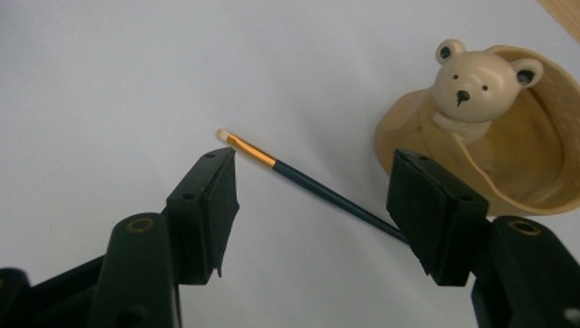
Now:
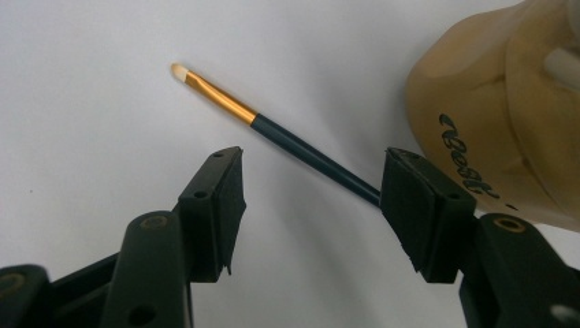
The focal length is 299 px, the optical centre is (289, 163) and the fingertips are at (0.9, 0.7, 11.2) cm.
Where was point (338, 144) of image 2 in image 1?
[334, 179]
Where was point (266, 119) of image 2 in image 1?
[283, 163]
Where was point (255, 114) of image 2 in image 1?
[275, 160]
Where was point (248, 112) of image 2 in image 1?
[270, 159]
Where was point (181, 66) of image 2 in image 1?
[224, 130]
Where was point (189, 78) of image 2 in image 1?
[230, 138]
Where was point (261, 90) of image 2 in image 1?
[279, 144]
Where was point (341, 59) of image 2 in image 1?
[330, 121]
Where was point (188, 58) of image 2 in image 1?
[228, 125]
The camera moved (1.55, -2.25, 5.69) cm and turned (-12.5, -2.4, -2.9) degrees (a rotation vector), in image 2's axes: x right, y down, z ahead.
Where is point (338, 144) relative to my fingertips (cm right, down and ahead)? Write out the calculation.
Same point in image 1: (334, 179)
Lens distortion: small
Corrected for the turn = (334, 179) rotated by (12.5, 2.4, 2.9) degrees = (348, 116)
Shift in y = 116 − 144 = -28 px
Pixels from centre = 116 − 163 = -47 px
Depth = (focal length × move down − pixels from centre × move ahead) ÷ shift = (299 × (-2.25) − (-47) × 5.69) ÷ (-28) = (-672.75 − (-267.43)) ÷ (-28) = -405.32 ÷ (-28) = 14.5 cm
Right of the camera = (x − centre x) × depth ÷ focal length = (338 − 289) × 14.5 ÷ 299 = 2.4 cm
Down from the camera = (y − centre y) × depth ÷ focal length = (144 − 163) × 14.5 ÷ 299 = -0.9 cm
Offset = (right, down, depth) − fingertips = (2.4, -0.9, 14.5) − (0.9, 0.7, 11.2) = (1.5, -1.6, 3.3) cm
Between the fingers? no
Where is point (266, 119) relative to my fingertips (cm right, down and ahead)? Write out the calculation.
Same point in image 1: (283, 163)
Lens distortion: small
Corrected for the turn = (283, 163) rotated by (12.5, 2.4, 2.9) degrees = (297, 97)
Shift in x = 297 − 266 = 31 px
Pixels from centre = 297 − 289 = 8 px
Depth = (focal length × move right − pixels from centre × move ahead) ÷ shift = (299 × 1.55 − 8 × 5.69) ÷ 31 = (463.45 − 45.52) ÷ 31 = 417.93 ÷ 31 = 13.5 cm
Right of the camera = (x − centre x) × depth ÷ focal length = (266 − 289) × 13.5 ÷ 299 = -1.0 cm
Down from the camera = (y − centre y) × depth ÷ focal length = (119 − 163) × 13.5 ÷ 299 = -2.0 cm
Offset = (right, down, depth) − fingertips = (-1.0, -2.0, 13.5) − (0.9, 0.7, 11.2) = (-1.9, -2.7, 2.3) cm
Between the fingers? no
